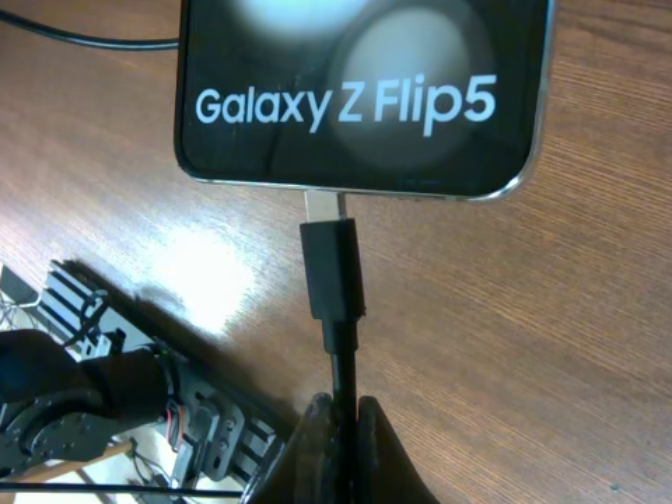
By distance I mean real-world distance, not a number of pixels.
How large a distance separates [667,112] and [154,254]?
0.420m

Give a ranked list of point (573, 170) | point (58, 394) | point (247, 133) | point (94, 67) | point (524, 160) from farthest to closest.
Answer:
1. point (94, 67)
2. point (58, 394)
3. point (573, 170)
4. point (247, 133)
5. point (524, 160)

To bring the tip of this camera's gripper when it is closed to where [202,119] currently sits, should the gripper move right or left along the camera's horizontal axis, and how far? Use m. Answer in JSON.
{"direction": "left", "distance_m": 0.030}

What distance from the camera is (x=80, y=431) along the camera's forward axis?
1.009 feet

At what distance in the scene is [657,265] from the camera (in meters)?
0.246

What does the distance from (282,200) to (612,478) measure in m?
0.292

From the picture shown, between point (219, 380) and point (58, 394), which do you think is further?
point (219, 380)

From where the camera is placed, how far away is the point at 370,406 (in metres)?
0.086

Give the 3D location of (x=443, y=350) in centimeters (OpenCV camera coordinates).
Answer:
(7.3, 6.7, 30.5)

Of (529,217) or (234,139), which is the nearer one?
(234,139)

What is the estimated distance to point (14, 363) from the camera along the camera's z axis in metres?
0.291

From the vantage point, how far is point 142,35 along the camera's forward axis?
462mm

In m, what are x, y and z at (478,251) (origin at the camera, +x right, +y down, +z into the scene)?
(0.093, 0.000, 0.295)

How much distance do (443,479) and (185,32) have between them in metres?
0.307

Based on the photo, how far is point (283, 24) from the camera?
0.268 ft

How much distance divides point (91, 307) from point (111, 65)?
25.5cm

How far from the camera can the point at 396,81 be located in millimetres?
73

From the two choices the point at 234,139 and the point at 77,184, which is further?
the point at 77,184

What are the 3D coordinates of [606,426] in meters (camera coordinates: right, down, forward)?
(0.157, 0.101, 0.257)

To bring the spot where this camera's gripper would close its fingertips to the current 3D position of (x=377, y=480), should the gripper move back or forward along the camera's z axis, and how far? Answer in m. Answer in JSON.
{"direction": "back", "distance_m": 0.035}

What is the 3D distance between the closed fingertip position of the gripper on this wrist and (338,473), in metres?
0.022

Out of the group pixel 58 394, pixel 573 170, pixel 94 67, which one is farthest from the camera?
pixel 94 67

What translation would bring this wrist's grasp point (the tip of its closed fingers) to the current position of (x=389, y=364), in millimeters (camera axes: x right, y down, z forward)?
(36, 46, 229)

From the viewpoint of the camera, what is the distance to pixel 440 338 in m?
0.306

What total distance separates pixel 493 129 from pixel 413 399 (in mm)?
278

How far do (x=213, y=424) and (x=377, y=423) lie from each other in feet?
1.032

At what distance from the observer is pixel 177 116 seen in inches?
3.71
